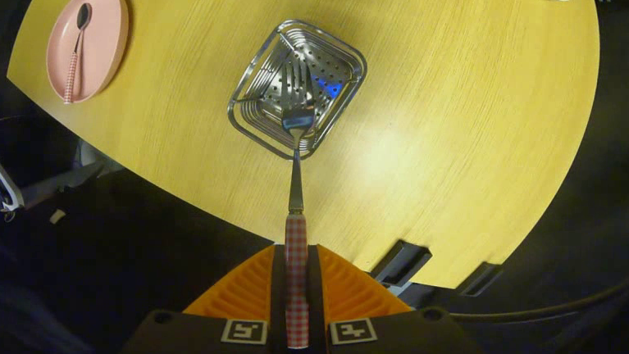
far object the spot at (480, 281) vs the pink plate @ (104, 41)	The spot at (480, 281).
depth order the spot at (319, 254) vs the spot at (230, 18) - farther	The spot at (230, 18).
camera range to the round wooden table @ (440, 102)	26.5 centimetres.
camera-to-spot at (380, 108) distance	27.3 centimetres.
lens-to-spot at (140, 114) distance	29.9 centimetres.
